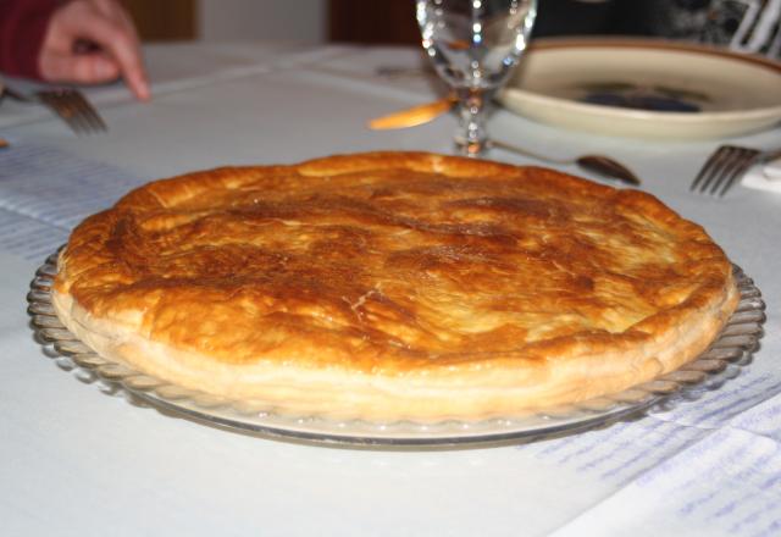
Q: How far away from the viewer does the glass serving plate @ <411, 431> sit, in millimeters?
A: The depth is 599 millimeters.
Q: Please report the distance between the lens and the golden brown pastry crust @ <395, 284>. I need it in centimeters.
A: Approximately 65.9 centimeters.
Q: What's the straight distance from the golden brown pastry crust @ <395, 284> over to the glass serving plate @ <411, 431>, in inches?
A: Approximately 3.3 inches.
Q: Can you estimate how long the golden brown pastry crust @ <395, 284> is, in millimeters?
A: That's around 294 millimeters.
